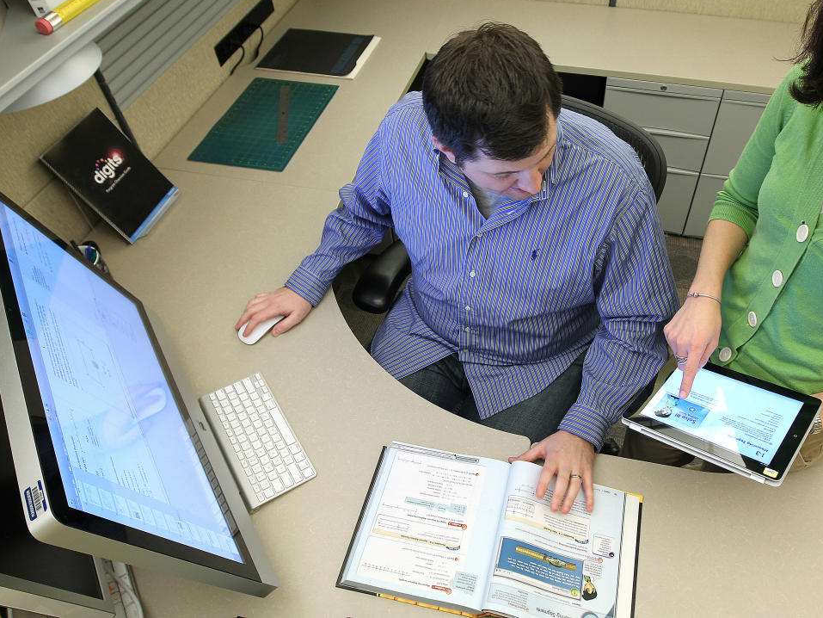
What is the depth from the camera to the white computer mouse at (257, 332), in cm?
117.5
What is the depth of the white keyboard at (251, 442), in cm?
102.1
